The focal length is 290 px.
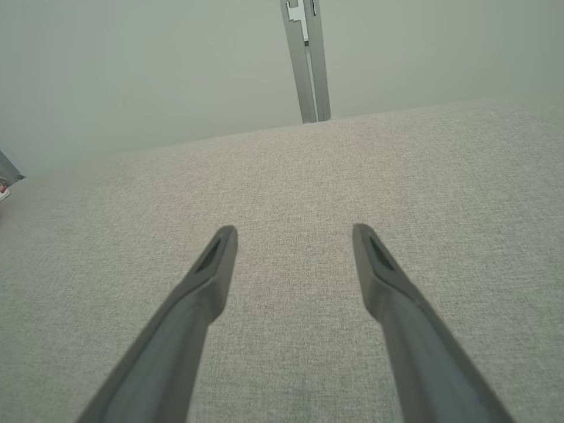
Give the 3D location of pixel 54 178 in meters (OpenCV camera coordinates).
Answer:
(-0.392, -0.057, 0.492)

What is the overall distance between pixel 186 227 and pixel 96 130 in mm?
736

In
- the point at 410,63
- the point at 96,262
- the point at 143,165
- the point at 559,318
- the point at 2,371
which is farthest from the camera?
the point at 410,63

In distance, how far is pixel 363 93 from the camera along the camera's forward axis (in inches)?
27.33

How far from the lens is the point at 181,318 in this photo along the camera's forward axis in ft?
0.233

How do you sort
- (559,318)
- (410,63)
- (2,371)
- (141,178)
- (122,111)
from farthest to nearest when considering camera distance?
(122,111) → (410,63) → (141,178) → (2,371) → (559,318)

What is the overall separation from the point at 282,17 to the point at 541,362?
693 millimetres

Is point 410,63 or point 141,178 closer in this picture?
point 141,178

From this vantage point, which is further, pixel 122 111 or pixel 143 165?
pixel 122 111

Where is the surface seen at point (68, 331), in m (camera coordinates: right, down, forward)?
(-0.174, 0.098, 0.232)

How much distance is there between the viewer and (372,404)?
156 mm

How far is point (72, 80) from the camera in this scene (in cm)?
73.7

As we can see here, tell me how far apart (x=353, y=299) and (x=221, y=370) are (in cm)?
9.9

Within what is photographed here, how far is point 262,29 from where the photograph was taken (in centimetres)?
63.0

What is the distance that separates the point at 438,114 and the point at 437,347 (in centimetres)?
39.7

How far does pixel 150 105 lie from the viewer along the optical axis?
0.764 meters

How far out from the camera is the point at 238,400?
0.563 ft

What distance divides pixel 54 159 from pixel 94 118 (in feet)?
0.802

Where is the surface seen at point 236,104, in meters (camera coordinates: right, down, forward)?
(-0.116, -0.275, 0.741)

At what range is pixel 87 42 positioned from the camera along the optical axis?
2.216ft

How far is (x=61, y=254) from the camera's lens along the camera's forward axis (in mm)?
306

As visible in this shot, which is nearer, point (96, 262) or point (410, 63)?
point (96, 262)

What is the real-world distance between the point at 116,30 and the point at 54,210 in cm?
50.3
